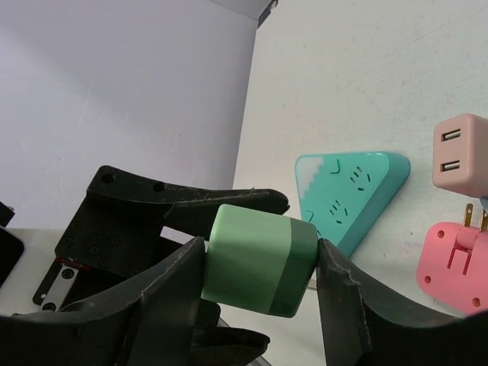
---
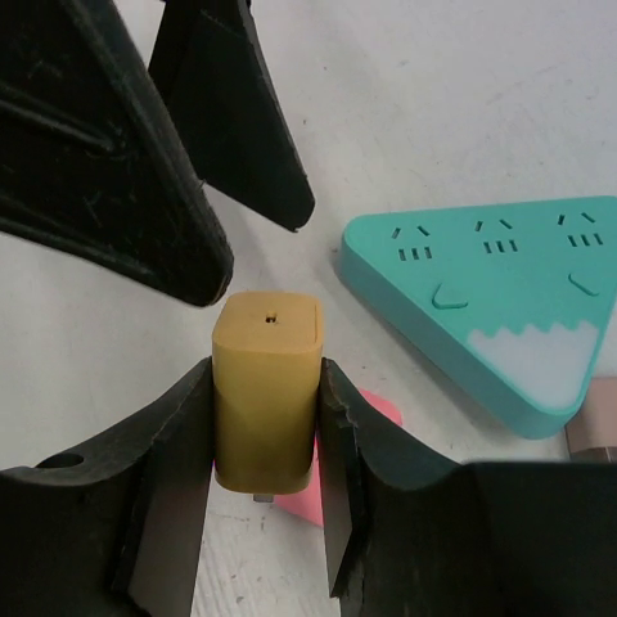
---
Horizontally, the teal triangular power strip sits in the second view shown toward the right.
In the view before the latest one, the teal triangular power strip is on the right.
